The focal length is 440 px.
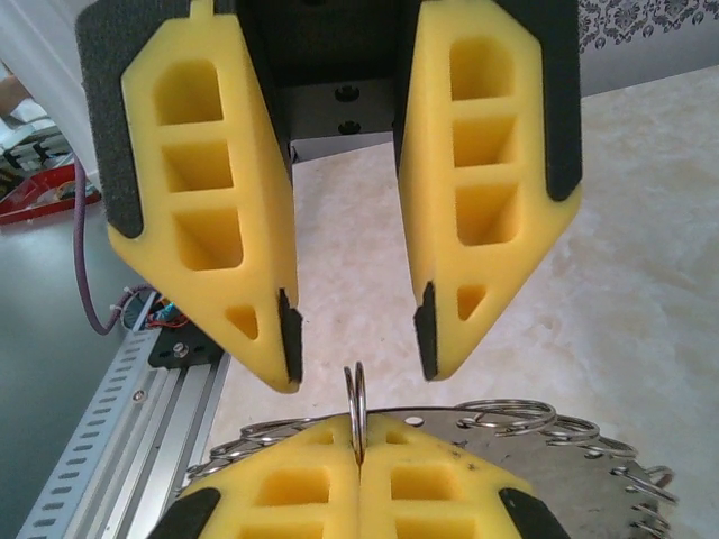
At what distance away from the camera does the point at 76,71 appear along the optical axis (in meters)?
0.312

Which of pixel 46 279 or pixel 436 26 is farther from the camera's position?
pixel 46 279

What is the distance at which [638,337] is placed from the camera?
11.72 inches

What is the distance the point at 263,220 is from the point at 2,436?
0.456 metres

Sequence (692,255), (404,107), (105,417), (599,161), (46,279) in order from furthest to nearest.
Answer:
1. (46,279)
2. (599,161)
3. (105,417)
4. (692,255)
5. (404,107)

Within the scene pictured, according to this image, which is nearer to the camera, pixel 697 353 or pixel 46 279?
pixel 697 353

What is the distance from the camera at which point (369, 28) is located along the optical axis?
10.0cm

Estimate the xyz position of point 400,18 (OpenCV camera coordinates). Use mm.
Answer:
(9, -55, 94)

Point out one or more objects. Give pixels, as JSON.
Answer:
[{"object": "thin metal ring", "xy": [355, 393]}]

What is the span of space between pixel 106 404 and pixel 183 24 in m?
0.394

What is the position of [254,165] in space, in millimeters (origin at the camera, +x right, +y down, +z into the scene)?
(-17, -18, 72)

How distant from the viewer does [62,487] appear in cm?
32.6

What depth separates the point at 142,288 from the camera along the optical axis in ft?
1.623

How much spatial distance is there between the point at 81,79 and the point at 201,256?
32.0 centimetres

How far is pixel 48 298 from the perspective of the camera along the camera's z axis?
1.785 feet

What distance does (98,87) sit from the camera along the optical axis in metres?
0.070

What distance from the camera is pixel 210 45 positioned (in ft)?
0.231

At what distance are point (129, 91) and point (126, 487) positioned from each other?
331 millimetres
